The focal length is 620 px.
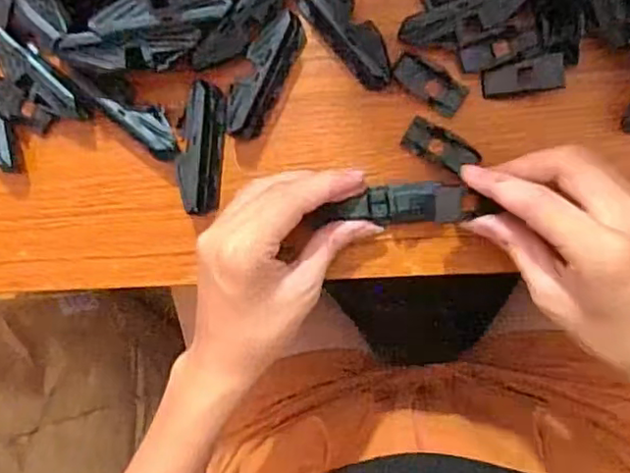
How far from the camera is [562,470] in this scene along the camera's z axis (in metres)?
0.421

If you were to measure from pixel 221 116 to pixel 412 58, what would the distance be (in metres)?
0.110

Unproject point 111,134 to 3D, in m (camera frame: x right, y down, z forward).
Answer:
(-0.118, -0.059, 0.358)

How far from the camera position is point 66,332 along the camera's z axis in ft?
2.604

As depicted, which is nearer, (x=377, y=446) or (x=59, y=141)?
(x=59, y=141)

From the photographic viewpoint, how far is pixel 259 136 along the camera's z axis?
348 mm

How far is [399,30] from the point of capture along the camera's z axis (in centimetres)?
33.0

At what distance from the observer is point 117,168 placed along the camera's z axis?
35.8cm

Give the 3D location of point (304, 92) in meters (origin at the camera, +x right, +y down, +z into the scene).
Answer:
(-0.006, -0.080, 0.346)

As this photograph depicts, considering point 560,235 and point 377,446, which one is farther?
point 377,446

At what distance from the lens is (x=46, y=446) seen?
773 millimetres

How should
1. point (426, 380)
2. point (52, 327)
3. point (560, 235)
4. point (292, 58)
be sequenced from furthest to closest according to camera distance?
point (52, 327) > point (426, 380) > point (292, 58) > point (560, 235)

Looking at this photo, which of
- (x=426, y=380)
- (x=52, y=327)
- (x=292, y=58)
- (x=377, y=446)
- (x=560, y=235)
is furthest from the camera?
(x=52, y=327)

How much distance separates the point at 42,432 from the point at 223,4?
0.645 metres

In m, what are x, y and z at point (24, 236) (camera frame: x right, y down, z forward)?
(-0.172, 0.000, 0.367)

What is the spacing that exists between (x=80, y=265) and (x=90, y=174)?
0.054 meters

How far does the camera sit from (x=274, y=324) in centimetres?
30.5

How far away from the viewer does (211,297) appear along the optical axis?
0.306 m

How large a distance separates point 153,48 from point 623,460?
0.425m

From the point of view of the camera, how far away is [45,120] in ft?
1.195

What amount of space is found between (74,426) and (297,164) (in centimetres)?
62.0

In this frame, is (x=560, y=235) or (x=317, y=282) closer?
(x=560, y=235)

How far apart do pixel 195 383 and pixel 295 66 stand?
0.587ft
